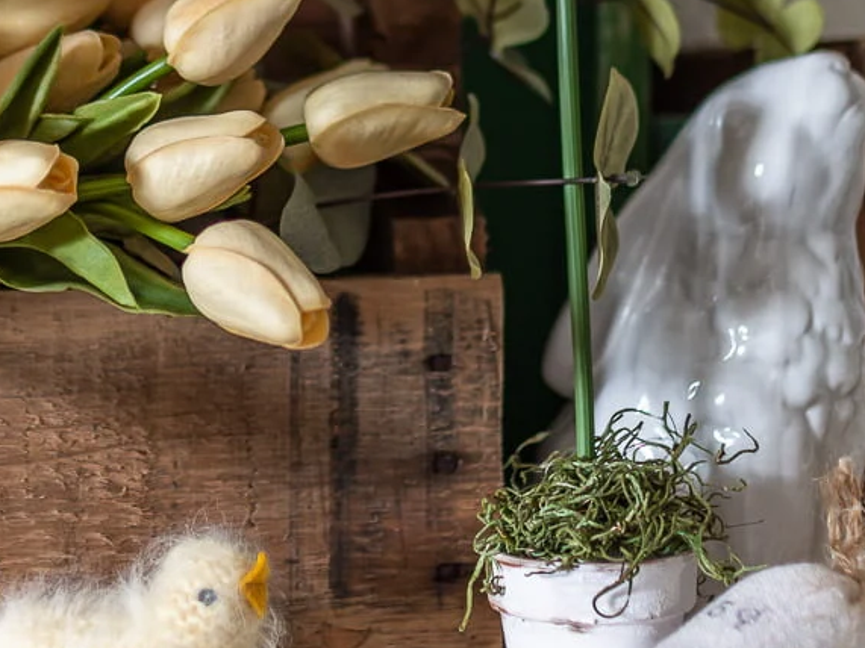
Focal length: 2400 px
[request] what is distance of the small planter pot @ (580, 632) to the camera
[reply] Close to 68.1 centimetres.
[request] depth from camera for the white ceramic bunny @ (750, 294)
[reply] Maybe 77.7 centimetres.
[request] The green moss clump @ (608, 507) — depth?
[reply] The depth is 68.9 centimetres.
